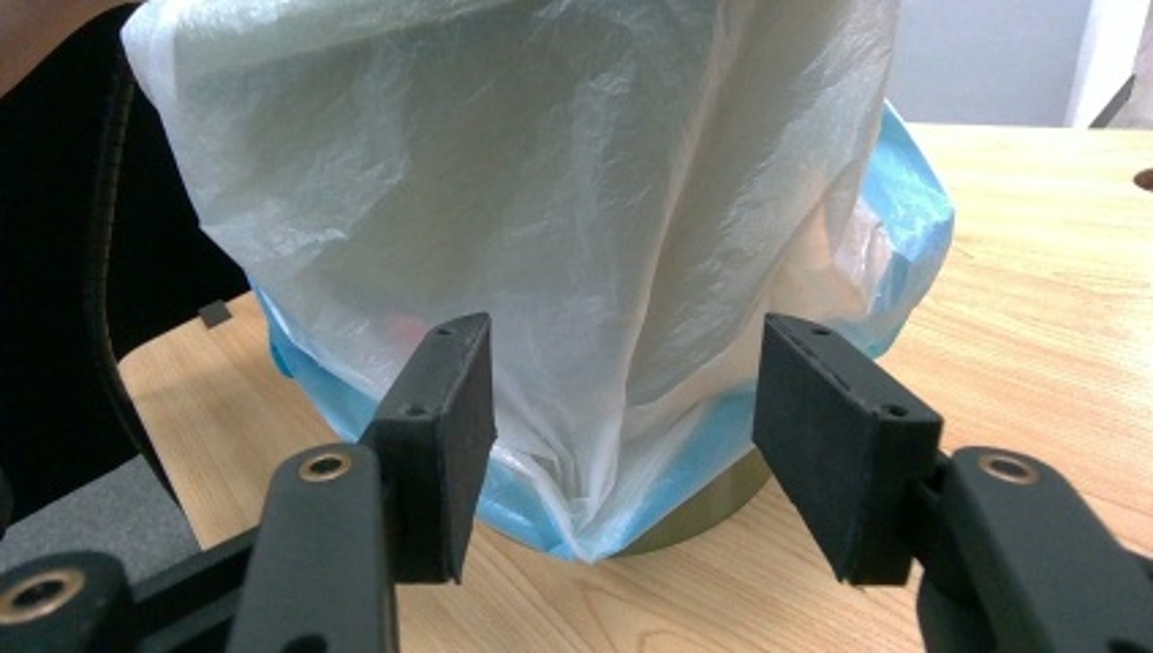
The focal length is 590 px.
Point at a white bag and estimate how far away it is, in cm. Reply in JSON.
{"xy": [545, 175], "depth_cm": 11.3}
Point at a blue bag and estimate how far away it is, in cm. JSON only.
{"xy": [909, 175], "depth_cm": 17.0}
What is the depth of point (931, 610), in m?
0.070
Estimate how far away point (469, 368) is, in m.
0.087
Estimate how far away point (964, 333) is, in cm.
28.2
